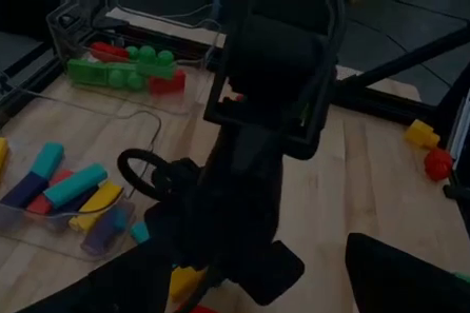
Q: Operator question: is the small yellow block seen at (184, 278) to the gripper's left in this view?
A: yes
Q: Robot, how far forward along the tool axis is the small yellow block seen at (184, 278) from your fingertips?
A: 222 mm
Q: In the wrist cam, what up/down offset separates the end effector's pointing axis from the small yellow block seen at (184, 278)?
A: 161 mm down
